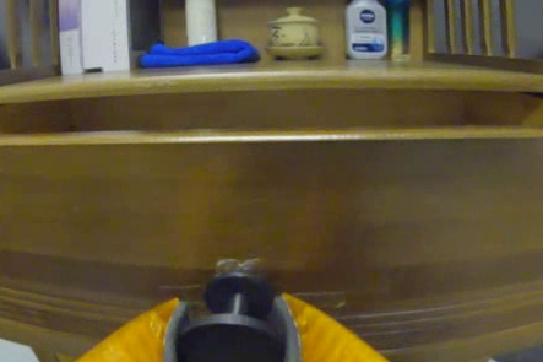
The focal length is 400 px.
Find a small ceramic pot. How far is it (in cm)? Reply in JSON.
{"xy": [294, 33], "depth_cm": 51.4}
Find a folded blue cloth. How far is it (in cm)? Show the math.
Position in the image: (199, 54)
Opposite edges: (139, 57), (258, 50)
Span in the image = √((258 − 139)² + (57 − 50)²) = 119 px
Physical span ≈ 14.5 cm
Distance = focal length × physical span / span in the image = 400 × 14.5 / 119 = 48.7 cm
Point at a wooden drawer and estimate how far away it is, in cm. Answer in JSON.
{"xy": [265, 212], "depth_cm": 13.7}
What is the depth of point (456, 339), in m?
0.15
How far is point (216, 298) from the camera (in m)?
0.13
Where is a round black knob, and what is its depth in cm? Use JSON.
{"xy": [232, 335], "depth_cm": 10.8}
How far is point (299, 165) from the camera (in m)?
0.13
